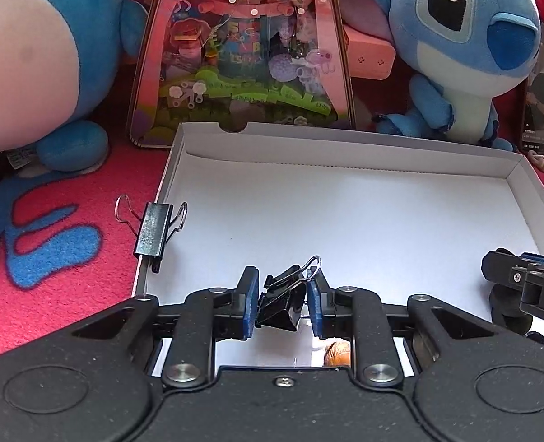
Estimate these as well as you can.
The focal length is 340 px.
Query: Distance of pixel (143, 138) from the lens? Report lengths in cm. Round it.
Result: 25 cm
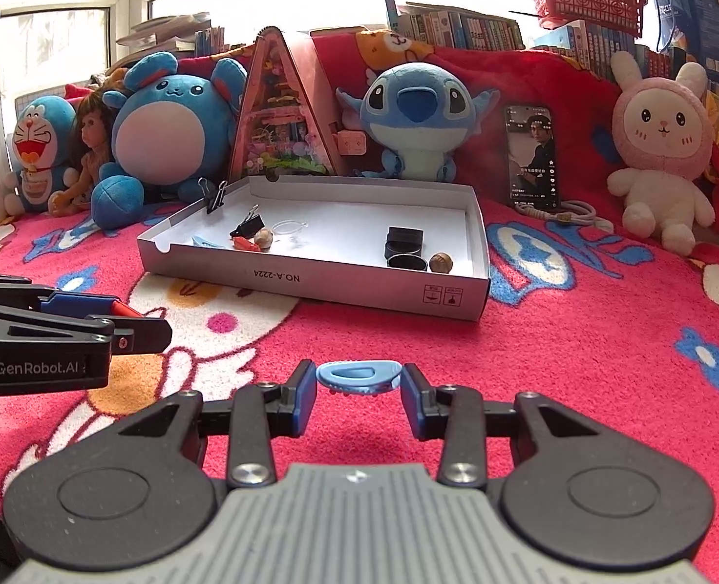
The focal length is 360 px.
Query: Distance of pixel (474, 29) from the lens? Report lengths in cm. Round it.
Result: 47 cm
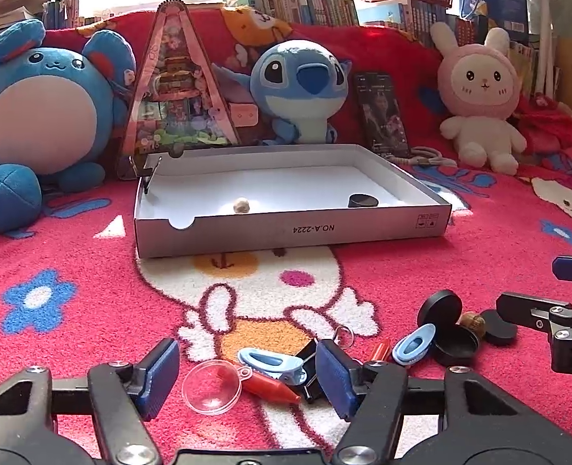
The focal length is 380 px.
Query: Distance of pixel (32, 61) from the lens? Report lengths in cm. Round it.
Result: 36 cm
